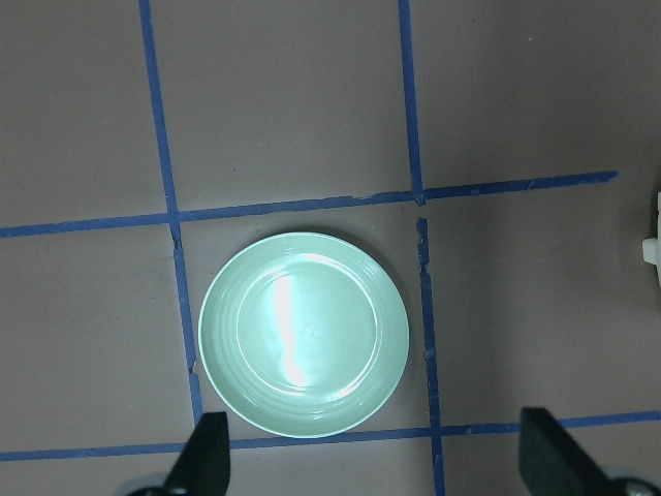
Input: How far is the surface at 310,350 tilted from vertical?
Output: Around 89 degrees
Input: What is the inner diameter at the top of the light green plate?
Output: Around 19 centimeters
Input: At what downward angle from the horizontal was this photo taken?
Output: Around 82 degrees
